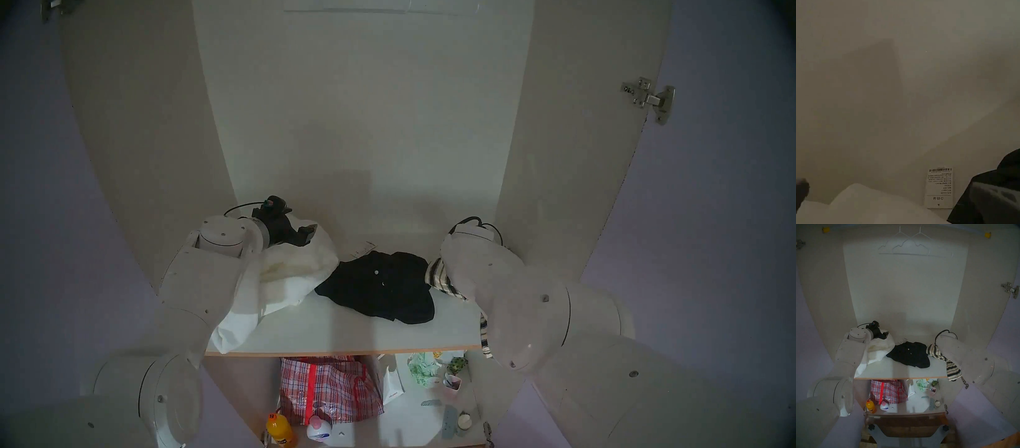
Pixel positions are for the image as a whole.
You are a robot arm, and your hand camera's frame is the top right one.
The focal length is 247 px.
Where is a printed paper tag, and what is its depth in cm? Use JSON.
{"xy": [941, 187], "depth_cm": 45.5}
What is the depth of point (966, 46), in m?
0.50
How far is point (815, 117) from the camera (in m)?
0.40
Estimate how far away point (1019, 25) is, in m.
0.56
